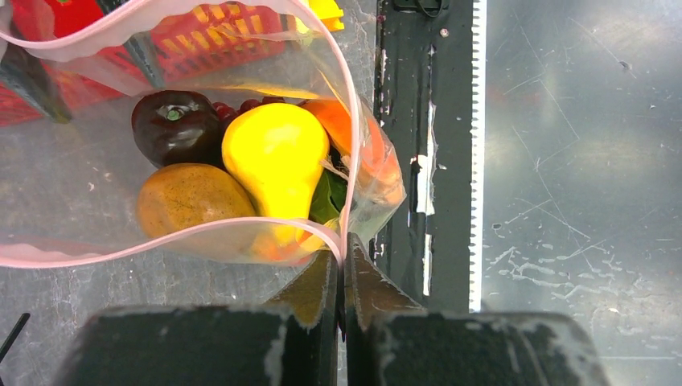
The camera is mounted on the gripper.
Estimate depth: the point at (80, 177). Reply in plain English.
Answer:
I'd estimate 43.4 cm.
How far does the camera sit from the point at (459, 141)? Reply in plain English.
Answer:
I'd say 42.3 cm.
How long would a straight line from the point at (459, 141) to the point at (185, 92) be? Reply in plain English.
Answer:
Just about 31.2 cm.
